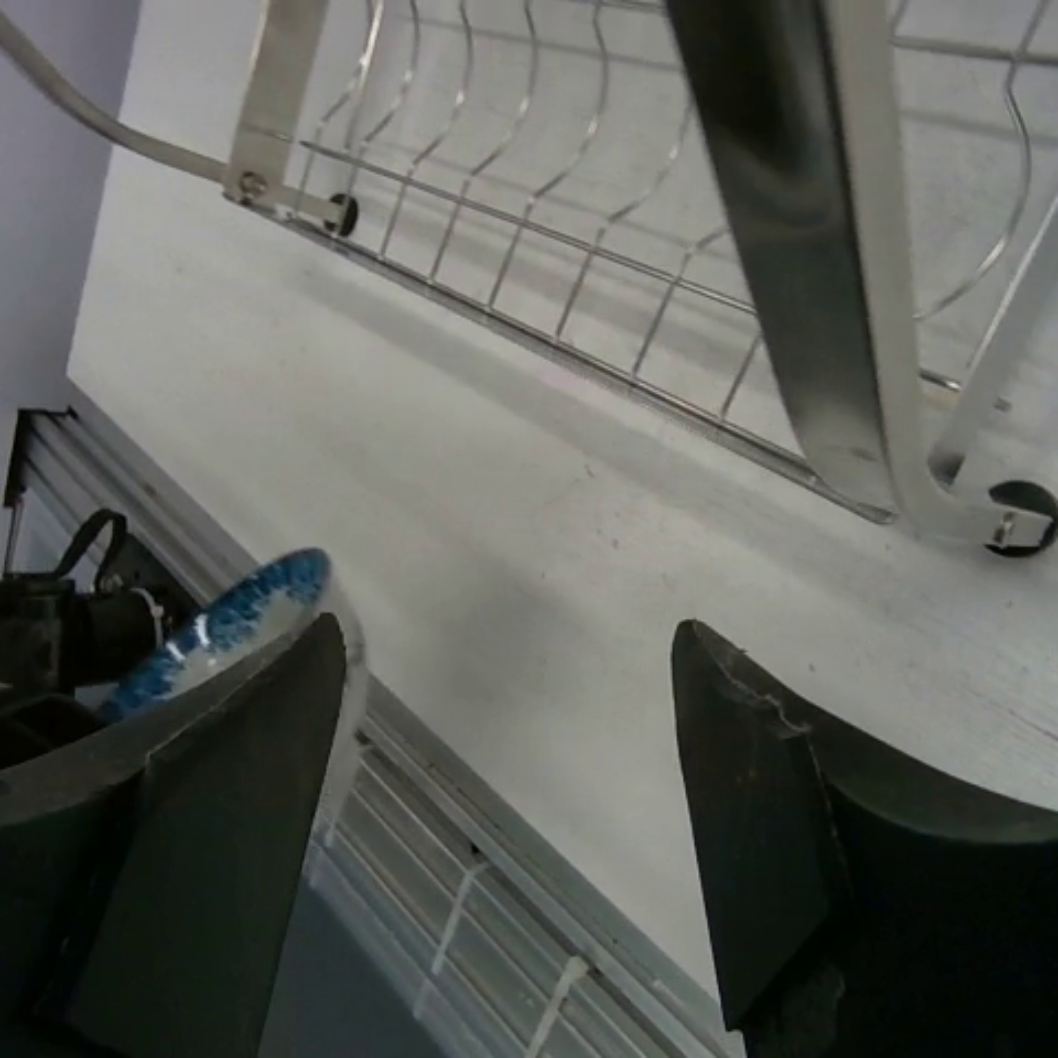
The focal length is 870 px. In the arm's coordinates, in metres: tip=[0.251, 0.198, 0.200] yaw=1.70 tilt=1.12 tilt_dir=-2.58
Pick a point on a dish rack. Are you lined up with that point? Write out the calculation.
Dish rack: at (653, 188)
Where the gripper would land, going straight down: (882, 622)
Offset right in the picture ~ -0.085 m
Offset up in the picture ~ 0.172 m
Picture right, in the arm's axes = (cos(yaw), sin(yaw)) = (cos(1.70), sin(1.70)) = (-0.129, 0.992)
Picture up, in the arm's axes = (-sin(yaw), cos(yaw)) = (-0.992, -0.129)
Move = offset right * picture right + offset up * picture up = -0.085 * (-0.129, 0.992) + 0.172 * (-0.992, -0.129) = (-0.160, -0.107) m
Goal = tip + move = (0.251, 0.198) + (-0.160, -0.107) = (0.091, 0.091) m
Length of the move = sqrt((-0.160)**2 + (-0.107)**2) = 0.192 m
Lined up (within 0.02 m)? 0.192 >= 0.02, so no
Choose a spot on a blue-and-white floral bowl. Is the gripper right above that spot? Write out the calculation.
Blue-and-white floral bowl: at (274, 605)
Where the gripper would land, going straight down: (882, 622)
Offset right in the picture ~ -0.129 m
Offset up in the picture ~ 0.005 m
Picture right, in the arm's axes = (cos(yaw), sin(yaw)) = (cos(1.70), sin(1.70)) = (-0.129, 0.992)
Picture up, in the arm's axes = (-sin(yaw), cos(yaw)) = (-0.992, -0.129)
Move = offset right * picture right + offset up * picture up = -0.129 * (-0.129, 0.992) + 0.005 * (-0.992, -0.129) = (0.012, -0.129) m
Goal = tip + move = (0.251, 0.198) + (0.012, -0.129) = (0.263, 0.069) m
Length of the move = sqrt(0.012**2 + (-0.129)**2) = 0.130 m
Lined up (within 0.02 m)? 0.130 >= 0.02, so no
